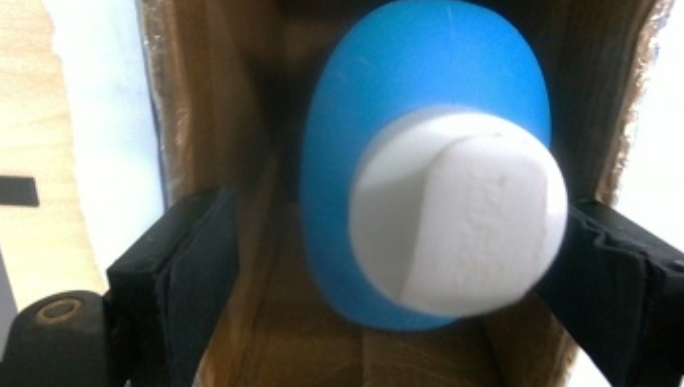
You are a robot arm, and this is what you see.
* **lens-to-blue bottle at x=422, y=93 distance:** 7.4cm.
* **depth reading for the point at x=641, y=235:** 7.3cm.
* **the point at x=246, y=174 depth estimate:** 14.8cm.
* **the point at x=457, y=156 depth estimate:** 6.6cm.
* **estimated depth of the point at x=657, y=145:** 25.2cm.
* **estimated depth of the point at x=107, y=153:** 27.4cm.
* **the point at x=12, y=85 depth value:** 26.8cm.
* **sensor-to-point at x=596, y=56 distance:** 9.4cm.
